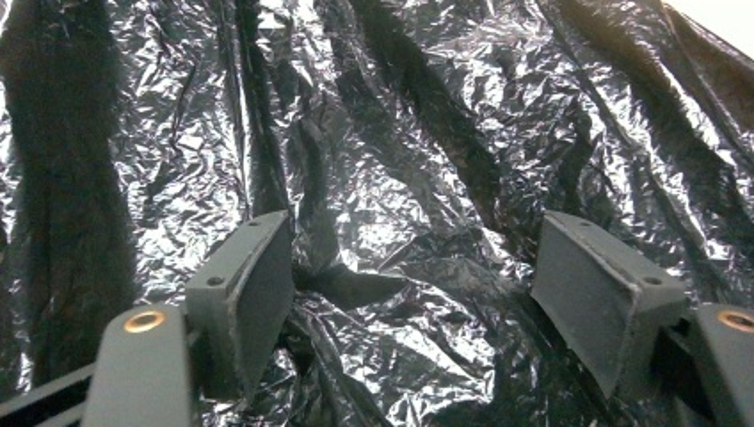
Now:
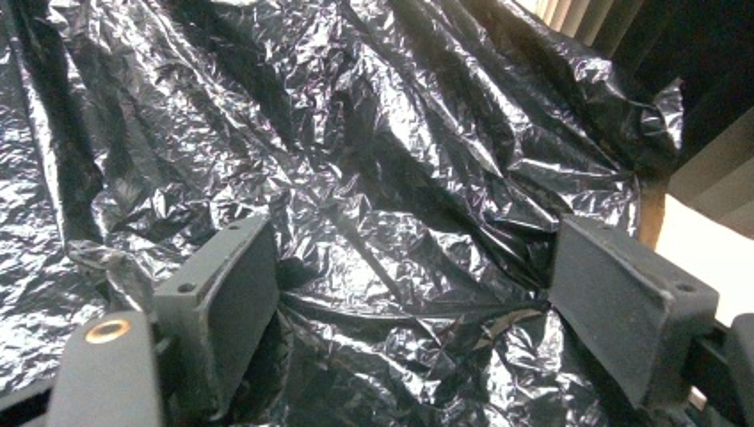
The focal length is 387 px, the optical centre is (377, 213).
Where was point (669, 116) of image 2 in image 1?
out of view
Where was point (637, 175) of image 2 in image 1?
out of view
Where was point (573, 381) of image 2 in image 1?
out of view
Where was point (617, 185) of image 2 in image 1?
out of view
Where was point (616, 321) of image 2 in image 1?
on the gripper
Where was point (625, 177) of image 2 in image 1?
out of view
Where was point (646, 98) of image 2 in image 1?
out of view
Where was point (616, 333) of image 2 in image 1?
on the gripper
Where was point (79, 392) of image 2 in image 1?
on the gripper
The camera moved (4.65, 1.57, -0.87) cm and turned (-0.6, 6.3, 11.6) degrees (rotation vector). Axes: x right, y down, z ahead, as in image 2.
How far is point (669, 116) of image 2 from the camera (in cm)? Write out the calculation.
In image 1: out of view, so can't triangulate
Depth by eye ≈ 10.5 cm
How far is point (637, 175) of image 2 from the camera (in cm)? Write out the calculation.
In image 1: out of view, so can't triangulate
Depth by eye ≈ 11.6 cm
